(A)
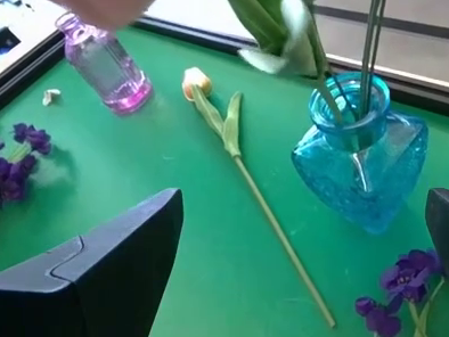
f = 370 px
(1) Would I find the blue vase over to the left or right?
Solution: right
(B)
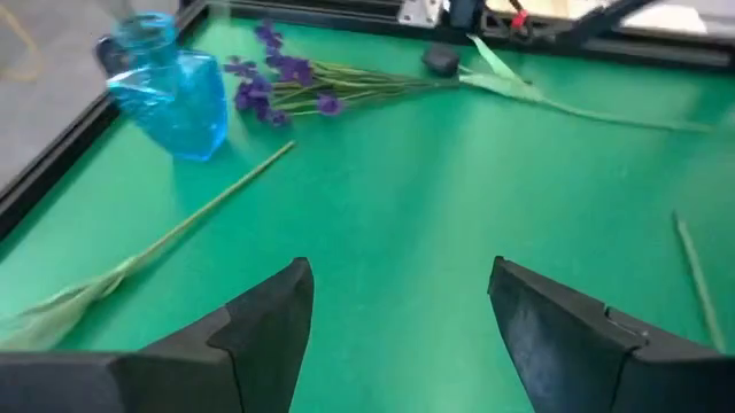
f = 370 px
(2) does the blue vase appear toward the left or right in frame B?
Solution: left
